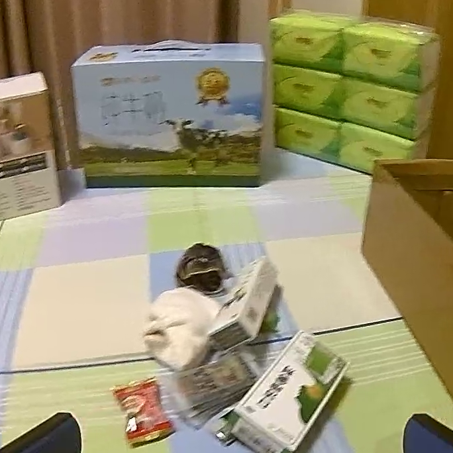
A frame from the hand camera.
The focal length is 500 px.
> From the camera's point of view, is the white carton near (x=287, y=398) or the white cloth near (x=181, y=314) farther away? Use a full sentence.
For the white cloth near (x=181, y=314) versus the white carton near (x=287, y=398), the deeper object is the white cloth.
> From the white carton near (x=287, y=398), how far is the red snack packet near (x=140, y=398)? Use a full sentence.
Measured point to point, the white carton near (x=287, y=398) and the red snack packet near (x=140, y=398) are 4.9 in apart.
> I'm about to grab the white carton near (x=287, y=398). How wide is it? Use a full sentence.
The physical width of the white carton near (x=287, y=398) comes out to 2.1 in.
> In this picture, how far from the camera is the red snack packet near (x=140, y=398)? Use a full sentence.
Looking through the camera, the red snack packet near (x=140, y=398) is about 16.1 in away.
